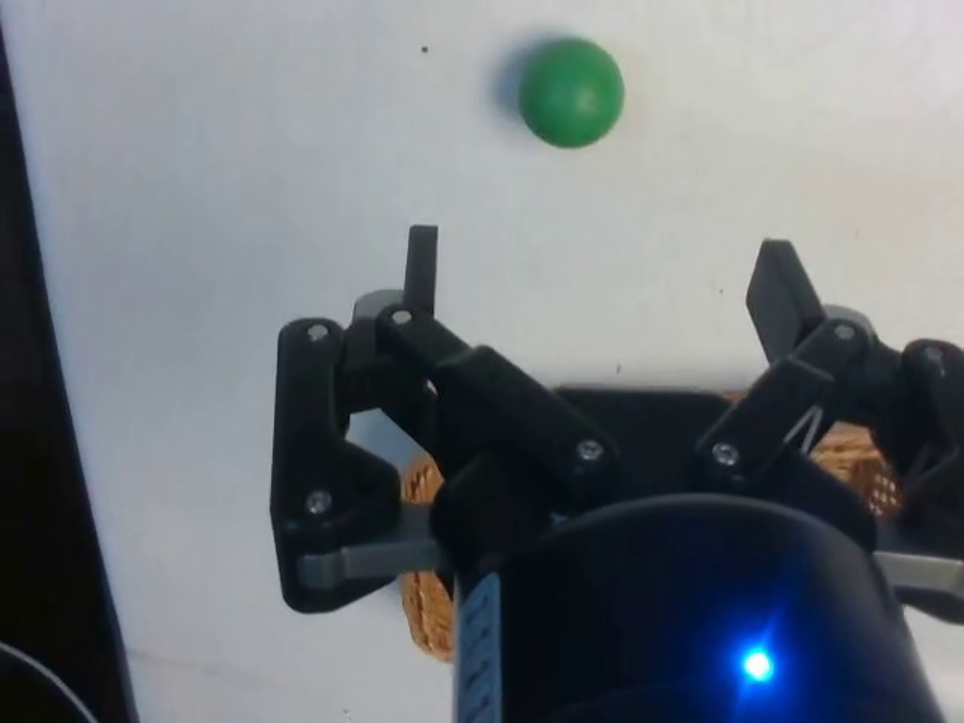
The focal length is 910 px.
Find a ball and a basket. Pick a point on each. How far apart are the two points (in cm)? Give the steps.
Ball: at (571, 94), depth ~ 36.4 cm
Basket: at (428, 609), depth ~ 54.2 cm
Offset in the image plane ~ 25.8 cm
Depth offset = 54.2 - 36.4 = 17.8 cm
Total distance = sqrt(offset in the image plane**2 + depth offset**2) = sqrt(25.8**2 + 17.8**2) = 31.3 cm
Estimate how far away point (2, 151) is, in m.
0.406
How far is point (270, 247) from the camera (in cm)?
44.7
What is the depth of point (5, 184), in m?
0.416
